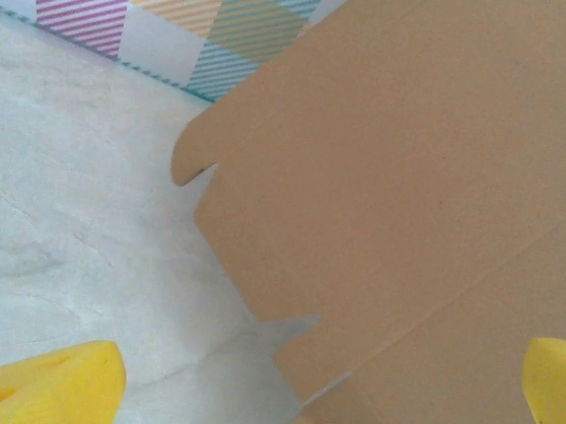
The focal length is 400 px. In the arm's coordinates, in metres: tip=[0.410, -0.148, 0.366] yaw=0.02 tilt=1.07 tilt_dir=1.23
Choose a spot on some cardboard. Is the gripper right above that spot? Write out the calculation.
Cardboard: at (424, 188)
Where the gripper would land: (107, 413)
Gap right in the picture ~ 0.159 m
Gap up in the picture ~ 0.151 m
Picture right, in the arm's axes = (cos(yaw), sin(yaw)) = (cos(0.02), sin(0.02)) = (1.000, 0.020)
Picture up, in the arm's axes = (-sin(yaw), cos(yaw)) = (-0.020, 1.000)
Move = gap right * picture right + gap up * picture up = 0.159 * (1.000, 0.020) + 0.151 * (-0.020, 1.000) = (0.156, 0.154) m
Goal = tip + move = (0.410, -0.148) + (0.156, 0.154) = (0.566, 0.006) m
Distance to move = sqrt(0.156**2 + 0.154**2) = 0.219 m
Lined up (within 0.02 m)? 0.219 >= 0.02, so no
